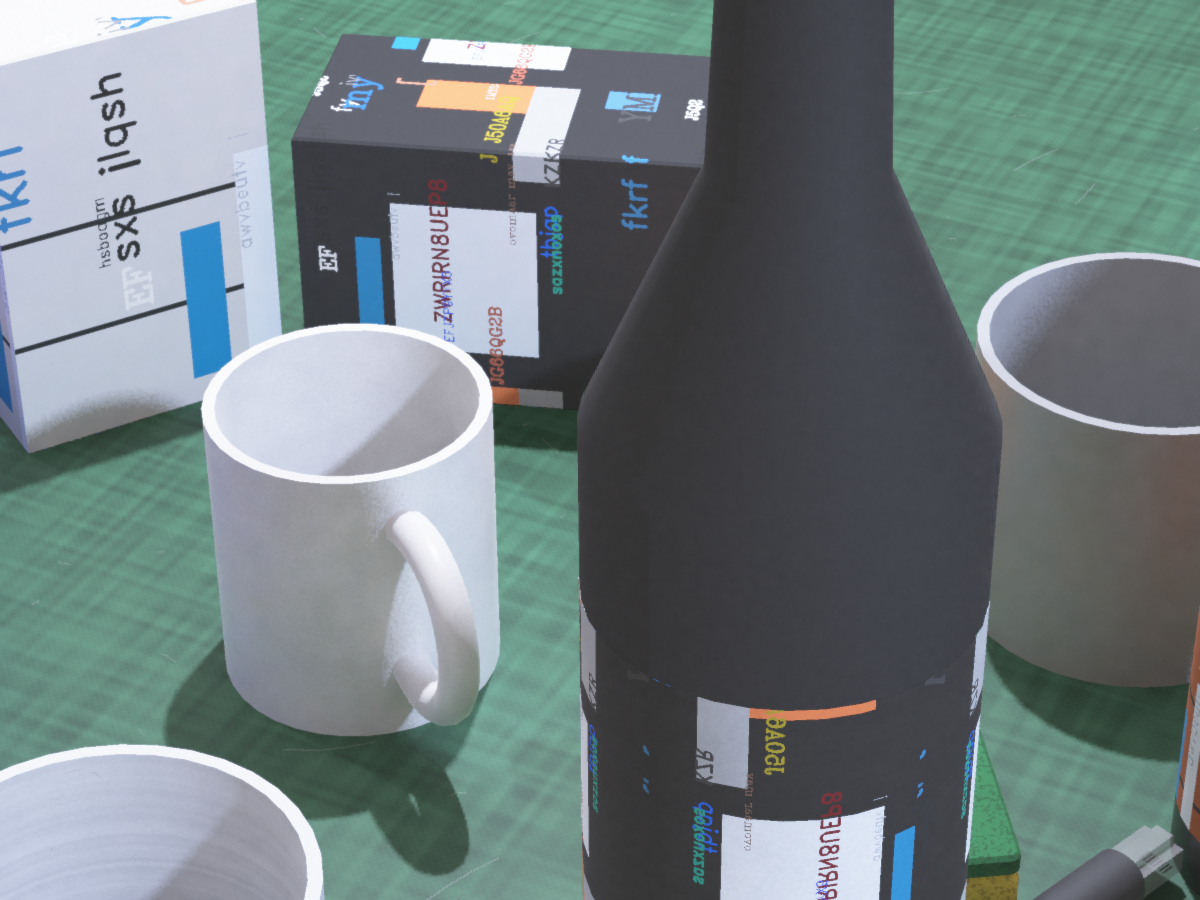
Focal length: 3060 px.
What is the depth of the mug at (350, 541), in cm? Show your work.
Physical span ≈ 10.4 cm
Endpoints: (344, 324), (357, 735)
Span in the image = √((357 - 344)² + (735 - 324)²) = 411 px
Distance from the camera = focal length × physical span / span in the image = 3060 × 10.4 / 411 = 77.4 cm
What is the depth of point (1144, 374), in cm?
82.2
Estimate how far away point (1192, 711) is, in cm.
69.9
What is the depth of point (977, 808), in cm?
70.3
